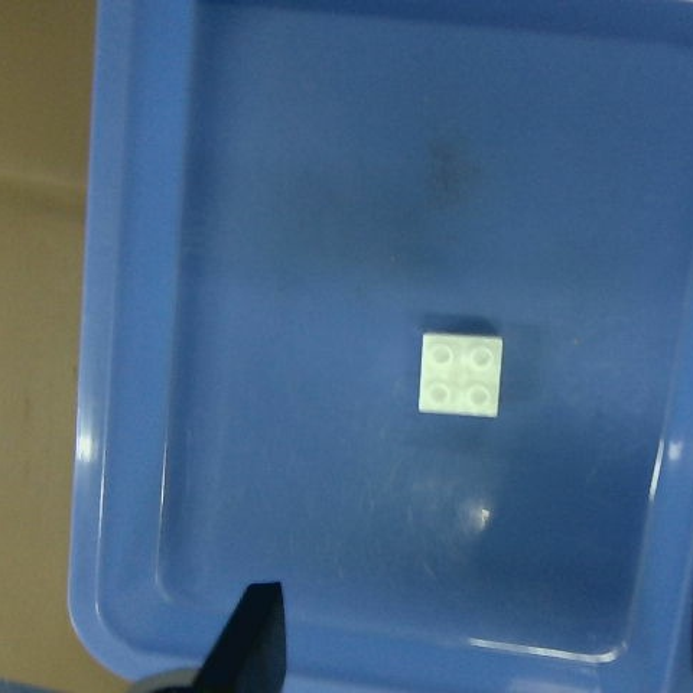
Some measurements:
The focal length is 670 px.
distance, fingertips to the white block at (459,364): 5 inches
